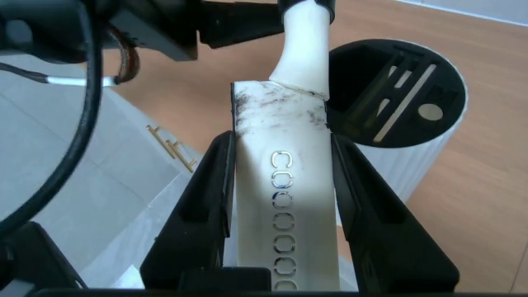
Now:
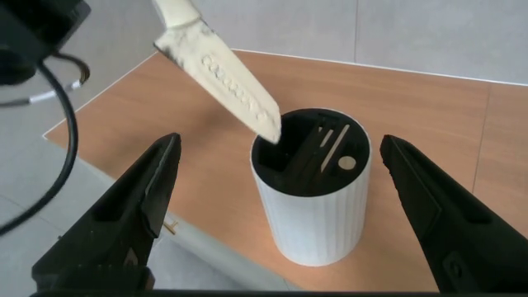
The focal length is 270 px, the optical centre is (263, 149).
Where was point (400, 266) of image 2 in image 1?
[445, 242]
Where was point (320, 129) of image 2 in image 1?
[393, 68]
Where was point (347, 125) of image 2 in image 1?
[433, 66]
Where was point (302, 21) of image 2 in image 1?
out of view
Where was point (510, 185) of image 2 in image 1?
out of view
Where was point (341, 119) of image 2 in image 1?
[427, 55]
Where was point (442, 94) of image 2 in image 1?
[526, 52]
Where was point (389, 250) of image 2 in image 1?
[435, 223]
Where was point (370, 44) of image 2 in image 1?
out of view
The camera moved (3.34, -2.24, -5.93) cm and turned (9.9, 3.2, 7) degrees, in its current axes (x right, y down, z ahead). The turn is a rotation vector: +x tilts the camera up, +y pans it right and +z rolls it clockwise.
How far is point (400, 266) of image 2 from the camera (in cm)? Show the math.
Match in image 1: (445, 242)
Lens distortion: small
Corrected for the turn = (445, 242) rotated by (-9.9, -3.2, -7) degrees = (449, 270)
Parallax in x = 449 - 400 = 49 px
Pixels from centre = 449 - 263 = 186 px
Depth = (focal length * move right - pixels from centre * move ahead) / parallax = (270 * 3.34 - 186 * (-5.93)) / 49 = (901.8 - (-1102.98)) / 49 = 2004.78 / 49 = 40.9 cm
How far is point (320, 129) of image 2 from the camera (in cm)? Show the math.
Match in image 1: (393, 68)
Lens distortion: small
Corrected for the turn = (393, 68) rotated by (-9.9, -3.2, -7) degrees = (363, 105)
Parallax in x = 363 - 320 = 43 px
Pixels from centre = 363 - 263 = 100 px
Depth = (focal length * move right - pixels from centre * move ahead) / parallax = (270 * 3.34 - 100 * (-5.93)) / 43 = (901.8 - (-593)) / 43 = 1494.8 / 43 = 34.8 cm
